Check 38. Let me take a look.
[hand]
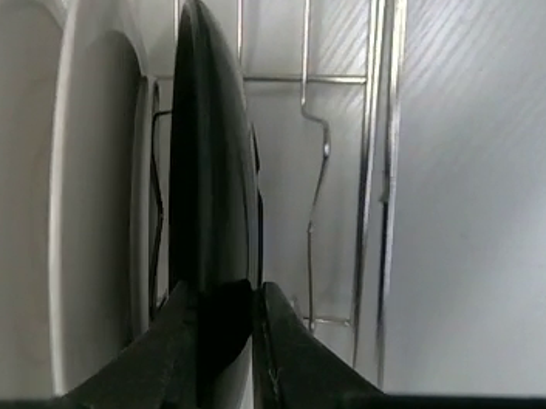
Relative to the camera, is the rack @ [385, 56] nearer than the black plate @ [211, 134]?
no
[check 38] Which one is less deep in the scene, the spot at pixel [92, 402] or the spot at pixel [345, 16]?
the spot at pixel [92, 402]
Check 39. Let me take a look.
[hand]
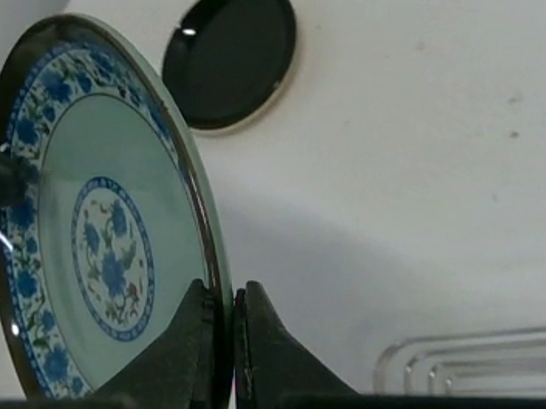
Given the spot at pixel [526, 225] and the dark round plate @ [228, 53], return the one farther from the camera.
the dark round plate @ [228, 53]
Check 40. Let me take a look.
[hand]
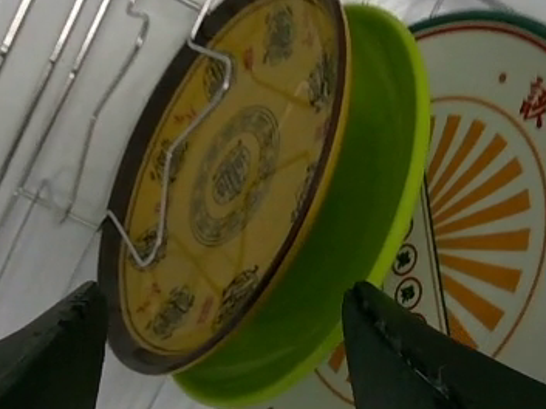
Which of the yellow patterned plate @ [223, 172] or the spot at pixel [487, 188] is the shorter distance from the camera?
the spot at pixel [487, 188]
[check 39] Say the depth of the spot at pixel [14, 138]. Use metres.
0.208m
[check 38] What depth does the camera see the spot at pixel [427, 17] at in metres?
0.274m
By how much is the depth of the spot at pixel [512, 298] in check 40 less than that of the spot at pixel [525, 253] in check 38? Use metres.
0.114m
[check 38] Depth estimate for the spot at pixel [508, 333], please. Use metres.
0.296m
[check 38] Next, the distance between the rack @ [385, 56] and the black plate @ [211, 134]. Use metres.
0.154m
